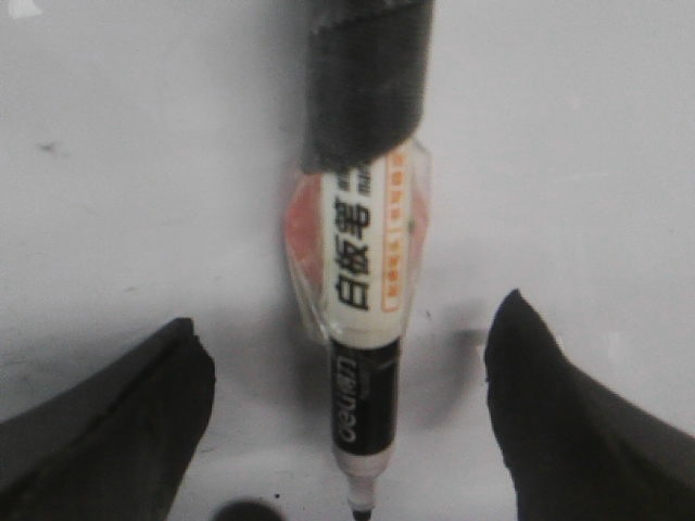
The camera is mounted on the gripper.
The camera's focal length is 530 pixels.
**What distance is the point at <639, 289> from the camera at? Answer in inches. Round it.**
about 5 inches

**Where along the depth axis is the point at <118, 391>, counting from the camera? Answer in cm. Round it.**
about 8 centimeters

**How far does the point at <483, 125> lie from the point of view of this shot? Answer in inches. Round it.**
about 4 inches

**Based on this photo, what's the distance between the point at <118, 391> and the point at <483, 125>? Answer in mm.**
about 84 millimeters

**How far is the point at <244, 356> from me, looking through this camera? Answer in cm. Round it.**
about 13 centimeters

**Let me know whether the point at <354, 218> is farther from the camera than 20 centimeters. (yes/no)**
no

